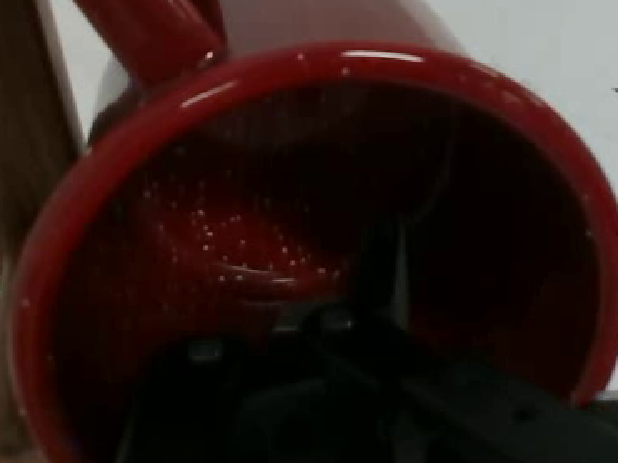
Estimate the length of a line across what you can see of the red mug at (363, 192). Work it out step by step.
Real size ≈ 8.7 cm
Edge pixels: (63, 180), (617, 203)
Size in the image = √((617 - 63)² + (203 - 180)²) = 554 px
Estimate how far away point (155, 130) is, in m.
0.143
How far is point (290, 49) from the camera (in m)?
0.147
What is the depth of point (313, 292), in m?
0.248
